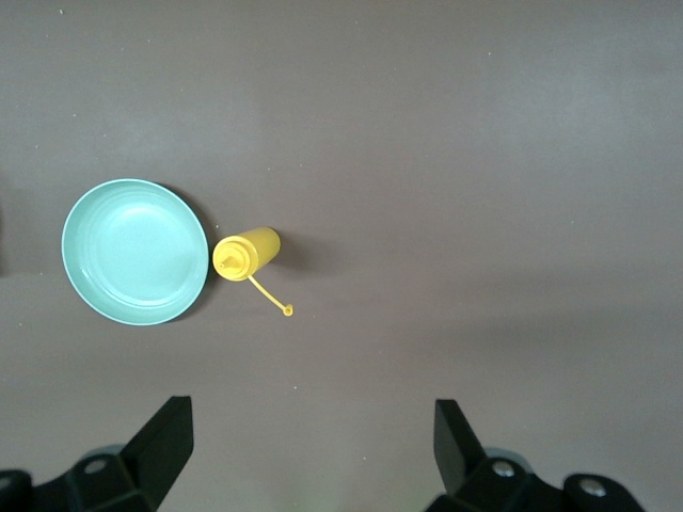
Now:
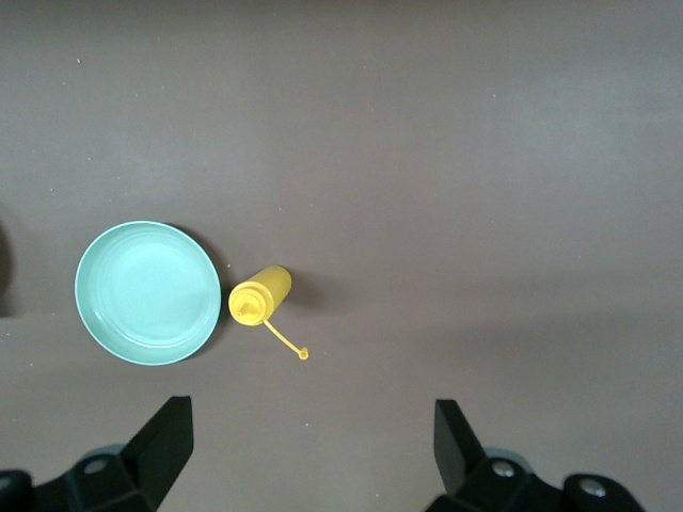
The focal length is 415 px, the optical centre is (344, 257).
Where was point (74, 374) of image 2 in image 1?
[63, 335]
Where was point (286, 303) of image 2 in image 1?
[274, 265]
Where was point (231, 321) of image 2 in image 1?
[218, 281]
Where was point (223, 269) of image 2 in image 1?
[211, 230]
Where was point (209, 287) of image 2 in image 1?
[197, 248]
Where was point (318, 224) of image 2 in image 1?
[307, 185]
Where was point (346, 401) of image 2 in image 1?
[334, 365]
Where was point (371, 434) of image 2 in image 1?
[359, 398]
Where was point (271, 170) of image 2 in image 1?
[260, 128]
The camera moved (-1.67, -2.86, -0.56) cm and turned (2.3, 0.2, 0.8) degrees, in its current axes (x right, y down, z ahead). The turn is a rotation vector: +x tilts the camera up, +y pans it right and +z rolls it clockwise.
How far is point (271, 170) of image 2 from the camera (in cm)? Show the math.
In image 1: (260, 128)
Lens distortion: small
Without the rotation = (260, 128) rotated by (-2.3, -0.2, -0.8) degrees = (258, 147)
Parallax in y = 147 − 170 = -23 px
Pixels from centre = 147 − 257 = -110 px
Depth = (focal length × move down − pixels from centre × move ahead) / parallax = (415 × (-2.86) − (-110) × (-0.56)) / (-23) = (-1186.9 − 61.6) / (-23) = -1248.5 / (-23) = 54.3 cm
